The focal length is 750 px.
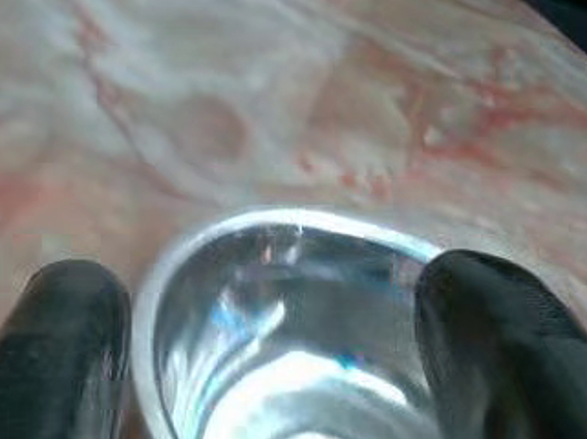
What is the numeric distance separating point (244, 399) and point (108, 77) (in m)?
0.208

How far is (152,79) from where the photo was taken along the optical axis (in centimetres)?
38.1

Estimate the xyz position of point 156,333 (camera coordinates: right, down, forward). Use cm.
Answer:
(-3.3, 2.7, 17.1)

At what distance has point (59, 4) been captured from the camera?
1.345 ft

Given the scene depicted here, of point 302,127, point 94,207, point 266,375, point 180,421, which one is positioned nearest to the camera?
point 180,421

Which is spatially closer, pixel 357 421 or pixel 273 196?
pixel 357 421

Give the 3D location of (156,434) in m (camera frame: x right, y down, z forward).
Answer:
(-0.029, 0.045, 0.149)

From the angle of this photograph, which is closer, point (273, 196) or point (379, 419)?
point (379, 419)

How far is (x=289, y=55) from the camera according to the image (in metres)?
0.486

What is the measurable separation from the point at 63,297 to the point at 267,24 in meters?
0.455

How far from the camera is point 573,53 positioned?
2.750ft

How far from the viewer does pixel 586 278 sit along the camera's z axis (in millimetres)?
393

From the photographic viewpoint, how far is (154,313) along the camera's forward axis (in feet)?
0.570

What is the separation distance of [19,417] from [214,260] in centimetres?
14.3

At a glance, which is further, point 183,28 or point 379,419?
point 183,28

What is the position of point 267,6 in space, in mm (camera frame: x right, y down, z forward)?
(-20, -154, 551)

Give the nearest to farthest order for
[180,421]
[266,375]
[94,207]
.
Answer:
[180,421] < [266,375] < [94,207]

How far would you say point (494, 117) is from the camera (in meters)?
0.550

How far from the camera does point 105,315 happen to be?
85 mm

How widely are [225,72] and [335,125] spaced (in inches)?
2.71

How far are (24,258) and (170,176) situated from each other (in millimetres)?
89

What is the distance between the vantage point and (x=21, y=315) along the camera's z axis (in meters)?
0.081

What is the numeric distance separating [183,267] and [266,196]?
141mm
